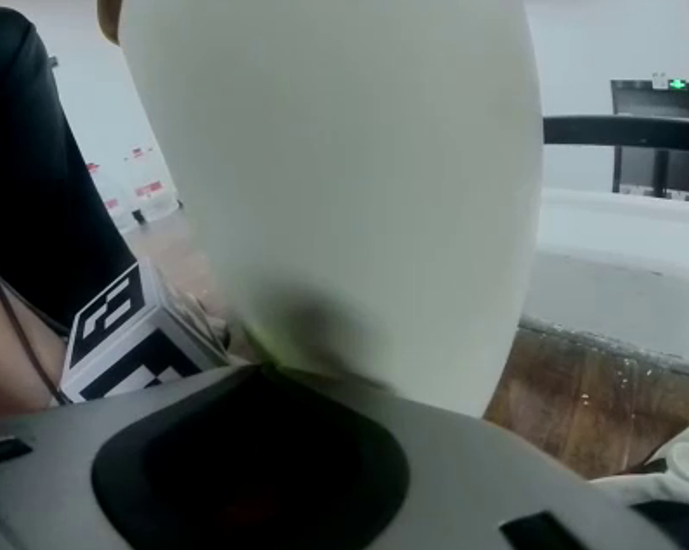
<question>What's the camera depth reading for the spot at (174, 318) (inches)?</question>
<answer>The range from the camera to the spot at (174, 318) is 3.6 inches.</answer>
<question>How far apart are the spot at (101, 110) and the spot at (151, 366) in real space, point to point (inches)?</question>
<answer>distance from the spot at (101, 110) to the spot at (151, 366) is roughly 95.0 inches</answer>
<question>Let me know the depth of the spot at (59, 92). Measure in inches.</question>
<answer>Along the camera's viewing axis, the spot at (59, 92) is 35.5 inches out.</answer>
<question>The spot at (174, 318) is how far from the spot at (89, 108) (inches)?</question>
<answer>The straight-line distance between the spot at (89, 108) and the spot at (174, 318) is 95.6 inches.</answer>
